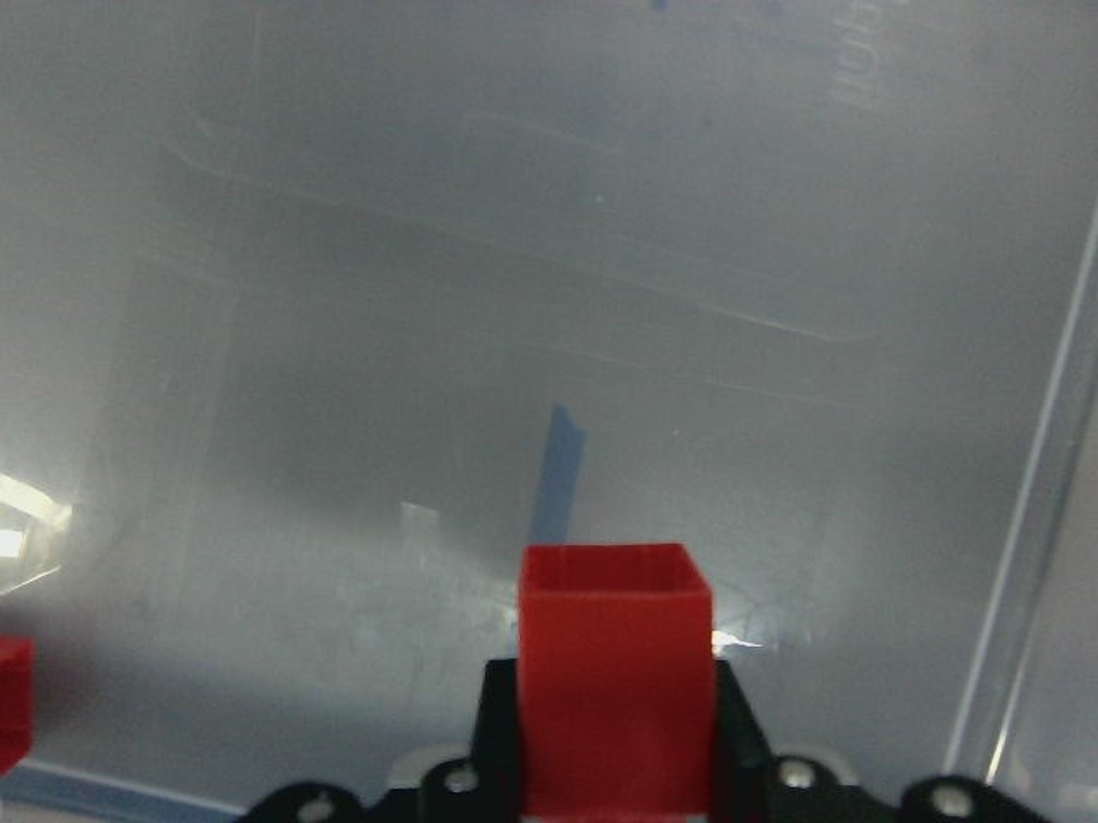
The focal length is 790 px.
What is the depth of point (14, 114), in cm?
20.1
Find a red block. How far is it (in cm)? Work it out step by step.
Location: (615, 618)
Opposite edges: (518, 682), (714, 679)
Size in pixels = √((714 − 518)² + (682 − 679)²) = 196 px
Physical size ≈ 3.2 cm
Distance = focal length × physical size / size in pixels = 790 × 3.2 / 196 = 12.9 cm
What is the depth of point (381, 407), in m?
0.210
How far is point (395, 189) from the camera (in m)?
0.206
